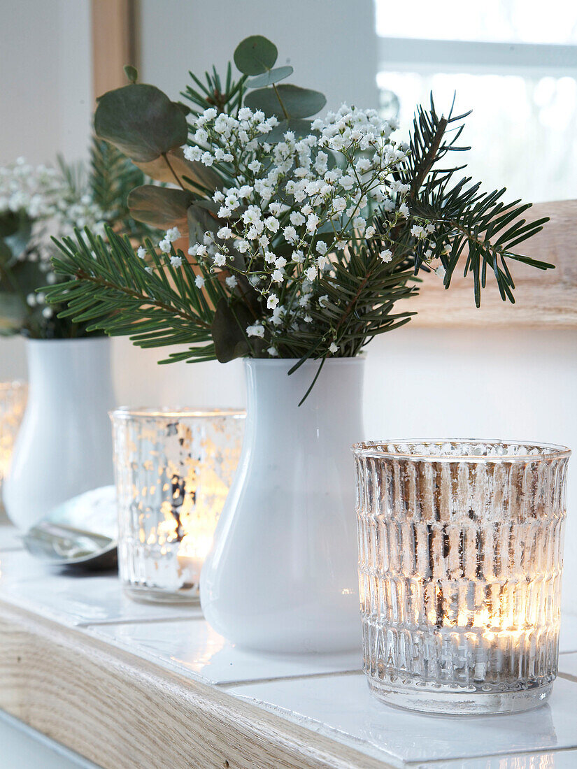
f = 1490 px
Please work out how wide the mercury glass tealight holder at pixel column 461, row 571 is. I need it in inches. Round it. Format: JSON
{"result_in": 3}
What's the real length of the small white vase at pixel column 290, row 514, longest dimension, in inches? Round it. Format: JSON
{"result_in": 4}
please estimate depth for the mercury glass tealight holder at pixel column 461, row 571
I need it in inches. Round it. Format: JSON
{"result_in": 20}
